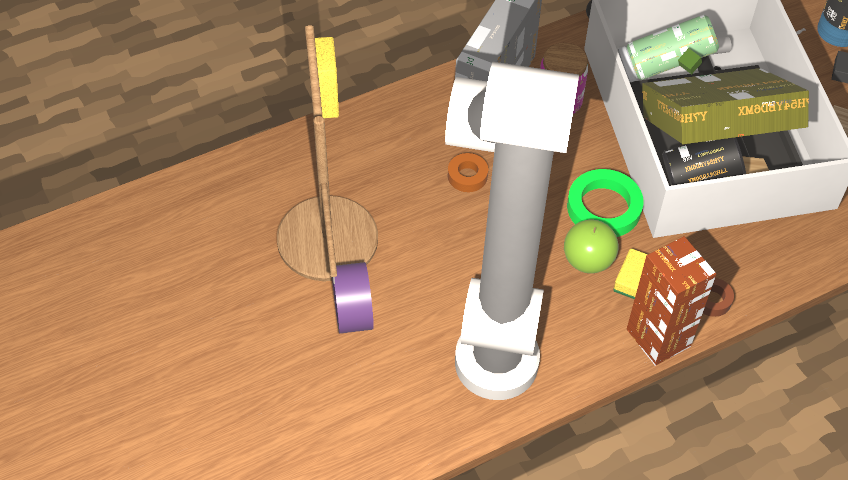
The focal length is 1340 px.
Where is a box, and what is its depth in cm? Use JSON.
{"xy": [670, 300], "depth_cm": 179.2}
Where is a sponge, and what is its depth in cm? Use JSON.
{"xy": [327, 76], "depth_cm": 193.4}
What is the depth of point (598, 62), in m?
2.20
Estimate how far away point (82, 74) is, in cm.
342.3
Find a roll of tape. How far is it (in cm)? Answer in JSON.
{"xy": [353, 298], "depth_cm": 183.8}
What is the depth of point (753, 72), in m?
2.12
